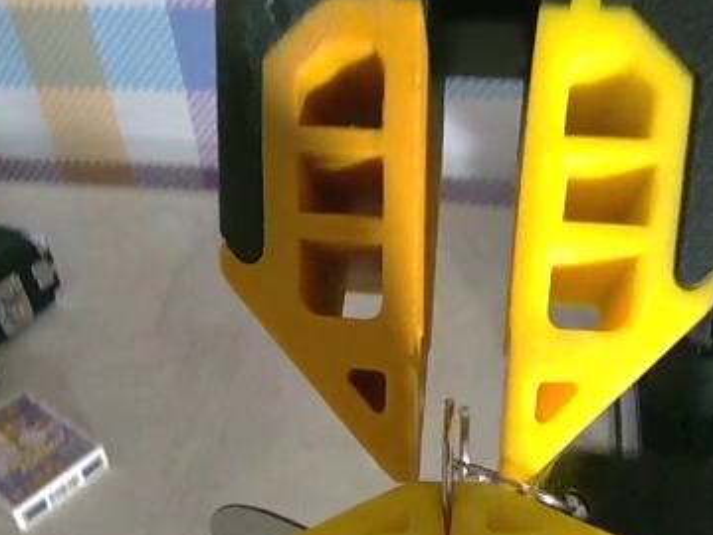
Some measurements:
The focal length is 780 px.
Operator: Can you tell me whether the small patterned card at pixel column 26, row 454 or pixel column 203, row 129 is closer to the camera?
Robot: small patterned card at pixel column 26, row 454
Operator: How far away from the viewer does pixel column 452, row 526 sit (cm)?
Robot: 7.9
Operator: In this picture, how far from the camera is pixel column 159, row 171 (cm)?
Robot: 90.0
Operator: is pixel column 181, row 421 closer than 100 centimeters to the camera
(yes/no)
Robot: yes
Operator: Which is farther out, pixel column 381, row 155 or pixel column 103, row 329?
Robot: pixel column 103, row 329
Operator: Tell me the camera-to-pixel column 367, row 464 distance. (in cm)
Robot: 48.8
